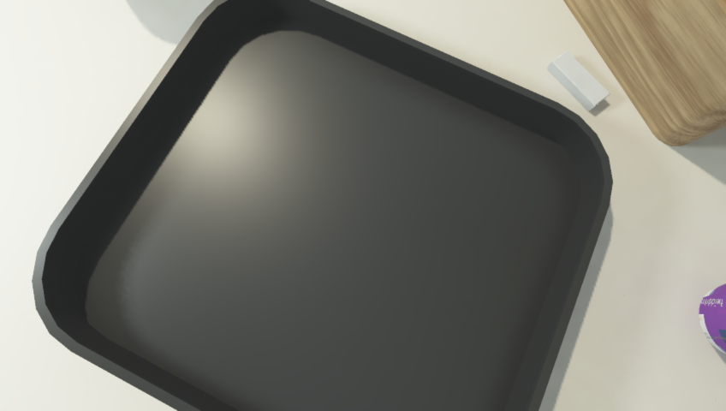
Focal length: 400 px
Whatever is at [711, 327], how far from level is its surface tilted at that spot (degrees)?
75
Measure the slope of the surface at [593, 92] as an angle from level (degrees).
0
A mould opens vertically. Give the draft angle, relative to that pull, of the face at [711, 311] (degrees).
14
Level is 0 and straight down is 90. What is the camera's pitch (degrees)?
76
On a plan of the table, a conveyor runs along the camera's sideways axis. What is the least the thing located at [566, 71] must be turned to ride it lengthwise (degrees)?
53
